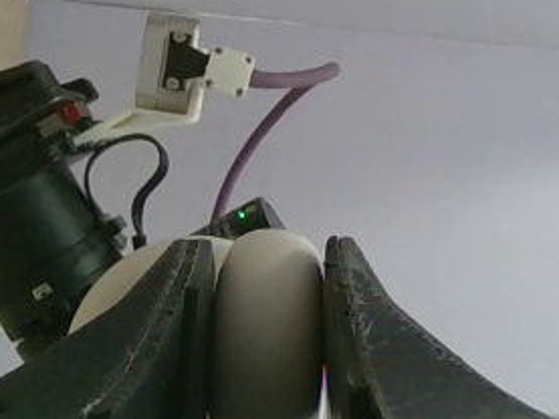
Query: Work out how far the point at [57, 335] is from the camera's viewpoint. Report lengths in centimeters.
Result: 32.3
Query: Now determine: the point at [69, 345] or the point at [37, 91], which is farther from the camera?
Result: point at [37, 91]
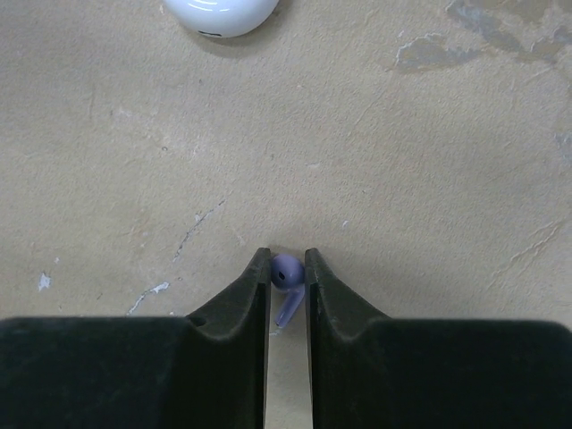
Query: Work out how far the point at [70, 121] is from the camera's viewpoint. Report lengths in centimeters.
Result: 14.9
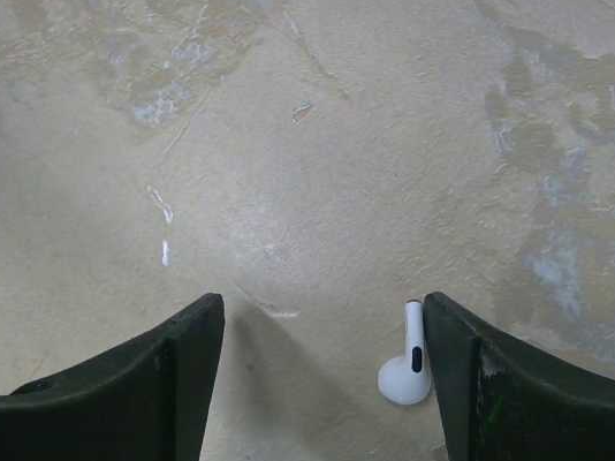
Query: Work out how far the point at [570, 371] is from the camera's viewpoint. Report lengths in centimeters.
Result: 7.9
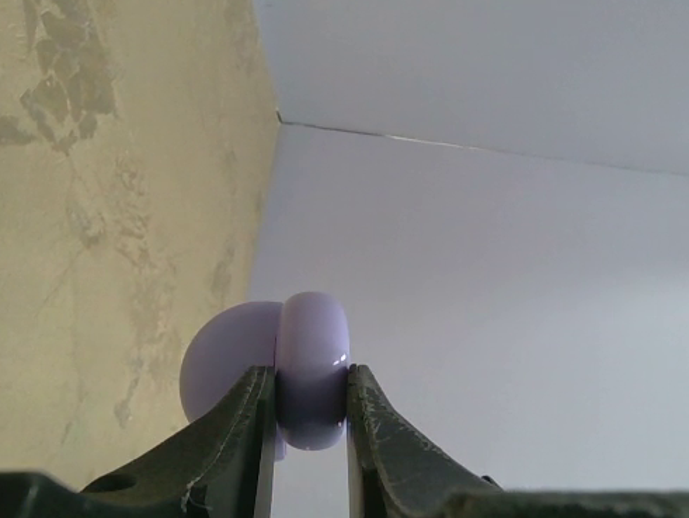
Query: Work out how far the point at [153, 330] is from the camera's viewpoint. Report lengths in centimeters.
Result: 46.2
